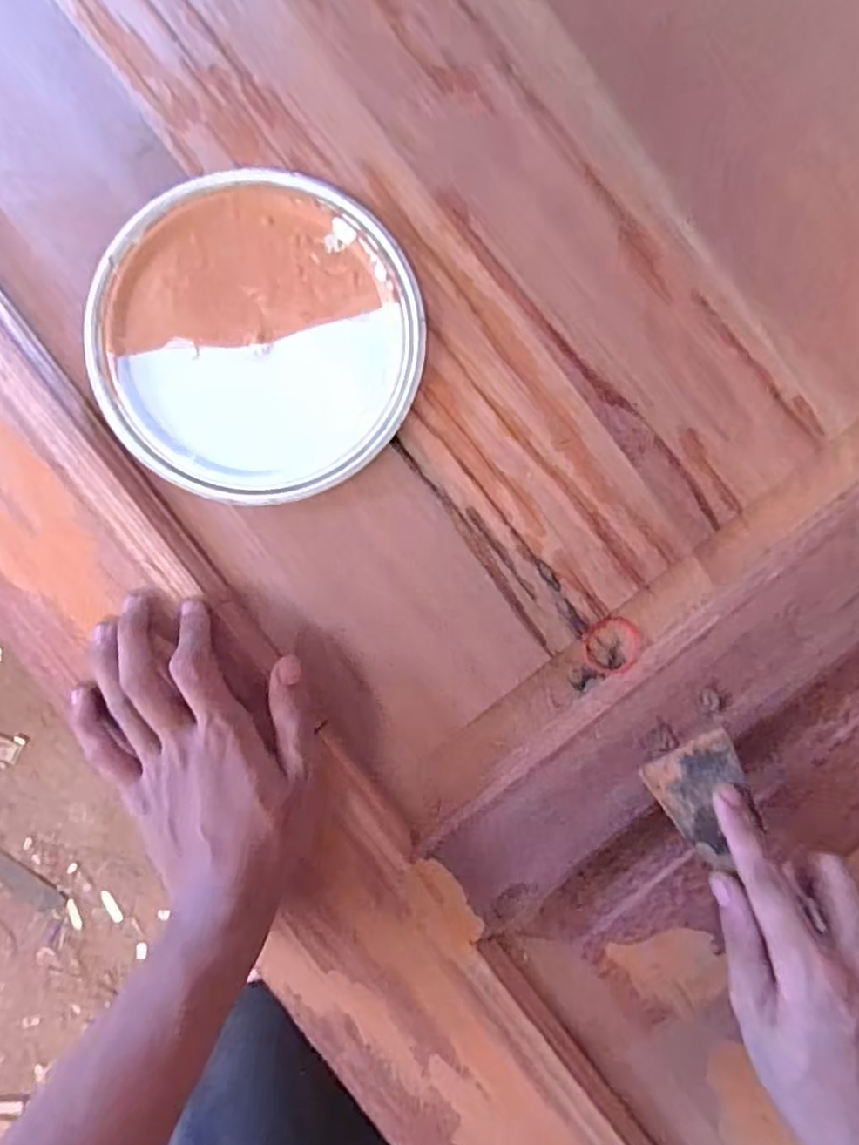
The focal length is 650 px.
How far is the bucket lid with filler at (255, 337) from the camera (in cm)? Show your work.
Edge pixels: (83, 337), (426, 337)
True size: about 19.0 cm
Size in pixels = 426 - 83 = 343 px
Depth = focal length * true size / size in pixels = 650 * 19.0 / 343 = 36.0 cm
